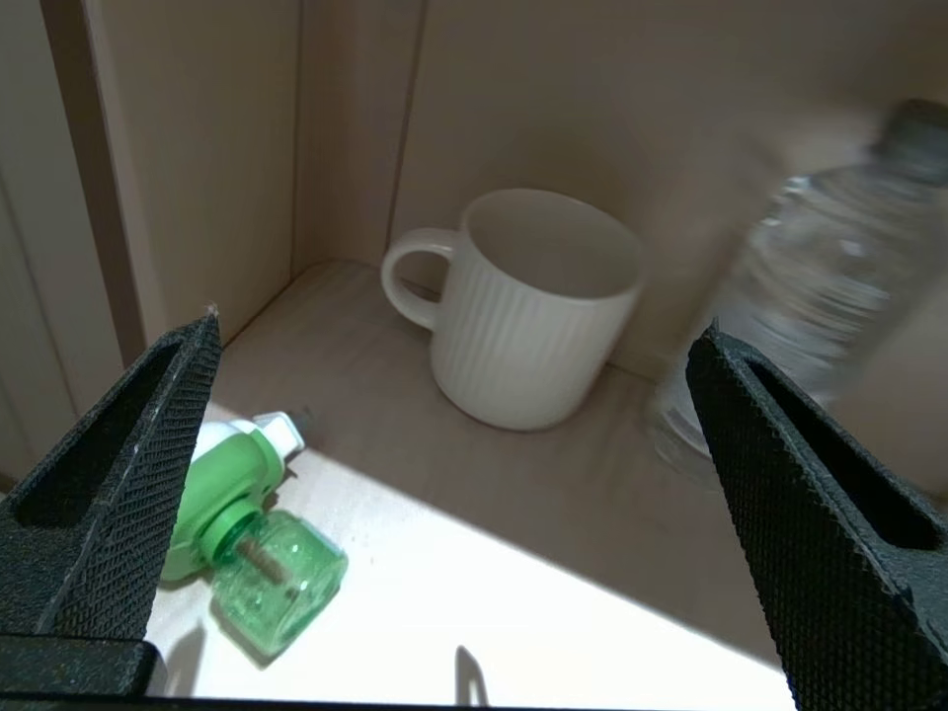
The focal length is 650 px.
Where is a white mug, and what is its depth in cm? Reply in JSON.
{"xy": [524, 305], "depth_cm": 28.5}
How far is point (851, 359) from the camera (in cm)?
26.8
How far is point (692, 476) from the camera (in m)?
0.33
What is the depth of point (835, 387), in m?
0.28
